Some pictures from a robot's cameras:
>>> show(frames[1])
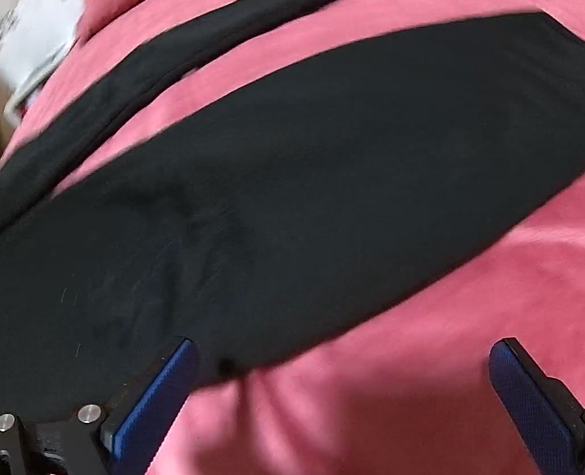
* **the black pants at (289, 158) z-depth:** 7.5 inches
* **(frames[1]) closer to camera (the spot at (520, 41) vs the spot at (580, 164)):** The spot at (580, 164)
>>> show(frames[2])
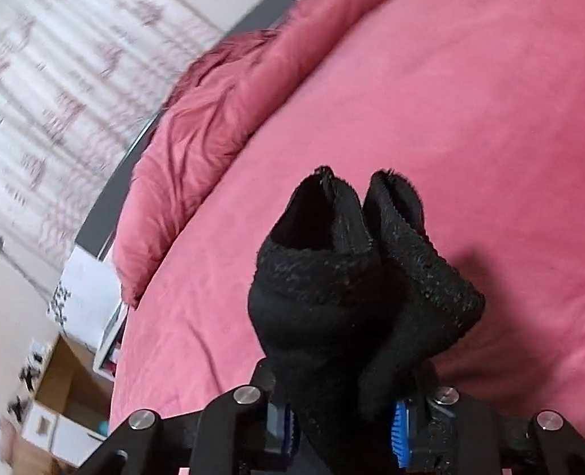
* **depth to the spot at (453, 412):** 2.6 inches
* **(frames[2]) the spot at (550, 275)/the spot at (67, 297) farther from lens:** The spot at (67, 297)
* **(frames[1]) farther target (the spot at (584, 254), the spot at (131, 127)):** The spot at (131, 127)
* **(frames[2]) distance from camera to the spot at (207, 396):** 15.6 inches
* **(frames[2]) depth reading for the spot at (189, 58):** 66.6 inches
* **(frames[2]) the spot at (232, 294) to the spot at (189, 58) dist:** 65.5 inches
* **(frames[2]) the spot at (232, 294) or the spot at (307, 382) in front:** The spot at (307, 382)
